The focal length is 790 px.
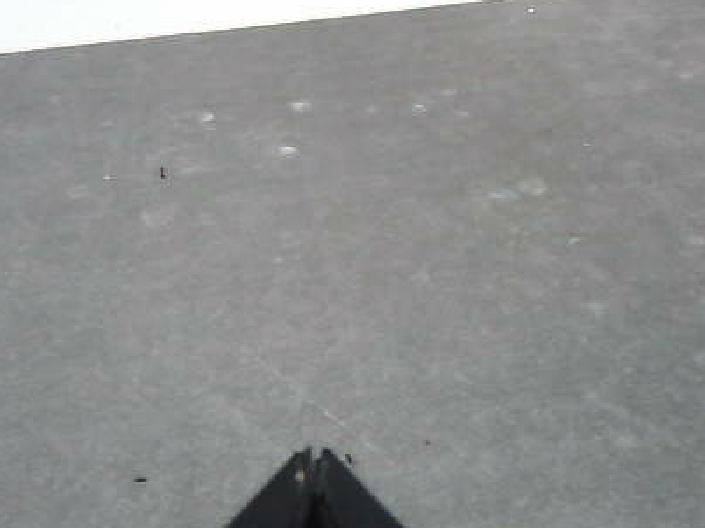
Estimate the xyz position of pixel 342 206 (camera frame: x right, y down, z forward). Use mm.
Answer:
(-5, -31, 427)

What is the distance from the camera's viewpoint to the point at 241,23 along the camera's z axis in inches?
28.13

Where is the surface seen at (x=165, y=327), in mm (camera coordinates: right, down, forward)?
(-81, 27, 342)

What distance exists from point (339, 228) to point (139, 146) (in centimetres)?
17.2

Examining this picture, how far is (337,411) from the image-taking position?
292 mm

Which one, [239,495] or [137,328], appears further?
[137,328]

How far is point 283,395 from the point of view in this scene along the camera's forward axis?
301 millimetres

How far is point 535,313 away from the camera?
339mm

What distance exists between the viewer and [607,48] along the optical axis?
2.006 ft

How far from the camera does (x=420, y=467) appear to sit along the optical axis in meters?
0.267

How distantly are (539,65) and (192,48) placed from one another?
0.922ft

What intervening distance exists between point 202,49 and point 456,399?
0.462 metres

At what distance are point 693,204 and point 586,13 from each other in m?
0.328

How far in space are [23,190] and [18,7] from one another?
284 mm

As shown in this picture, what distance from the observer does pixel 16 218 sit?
0.433 metres

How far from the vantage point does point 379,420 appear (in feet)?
0.943

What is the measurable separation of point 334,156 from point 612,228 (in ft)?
0.549

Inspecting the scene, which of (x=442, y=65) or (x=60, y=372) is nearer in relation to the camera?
(x=60, y=372)

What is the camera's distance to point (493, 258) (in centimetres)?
37.6

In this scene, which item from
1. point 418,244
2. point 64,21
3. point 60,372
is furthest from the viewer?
point 64,21

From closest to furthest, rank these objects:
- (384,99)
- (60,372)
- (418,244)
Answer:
(60,372) → (418,244) → (384,99)

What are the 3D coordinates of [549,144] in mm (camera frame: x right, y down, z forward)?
(115, -69, 478)
